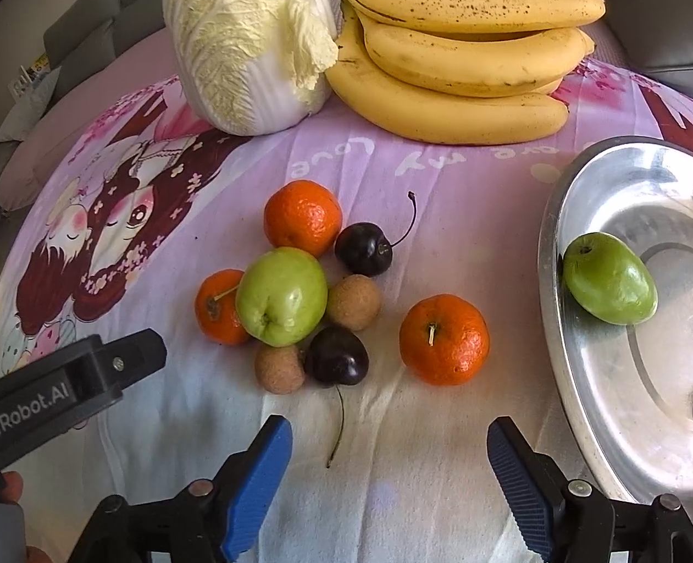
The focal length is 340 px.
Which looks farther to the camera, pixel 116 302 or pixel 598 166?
pixel 116 302

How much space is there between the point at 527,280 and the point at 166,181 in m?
0.269

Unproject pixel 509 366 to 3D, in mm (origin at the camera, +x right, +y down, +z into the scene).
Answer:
(70, 35, 129)

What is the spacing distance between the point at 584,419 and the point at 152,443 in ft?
0.680

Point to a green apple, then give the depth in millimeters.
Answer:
[281,295], 121 millimeters

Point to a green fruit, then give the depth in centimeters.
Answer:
(610, 279), 10.5 centimeters

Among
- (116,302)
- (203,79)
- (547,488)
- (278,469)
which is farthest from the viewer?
(116,302)

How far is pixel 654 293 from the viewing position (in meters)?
0.104

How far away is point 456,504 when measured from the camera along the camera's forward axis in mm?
107

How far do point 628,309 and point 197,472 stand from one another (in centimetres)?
21.4

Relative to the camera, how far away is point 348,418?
13.6 centimetres

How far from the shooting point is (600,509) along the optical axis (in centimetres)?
4.9

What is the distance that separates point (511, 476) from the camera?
0.252 feet

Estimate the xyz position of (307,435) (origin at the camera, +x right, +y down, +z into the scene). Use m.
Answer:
(-0.018, 0.066, 0.136)

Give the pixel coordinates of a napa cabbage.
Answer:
[248,36]

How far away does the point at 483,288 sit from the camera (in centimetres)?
14.7

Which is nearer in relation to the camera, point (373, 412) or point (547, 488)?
point (547, 488)

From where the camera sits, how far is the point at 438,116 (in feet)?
0.598

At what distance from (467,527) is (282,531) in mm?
81

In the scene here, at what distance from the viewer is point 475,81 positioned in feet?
0.522
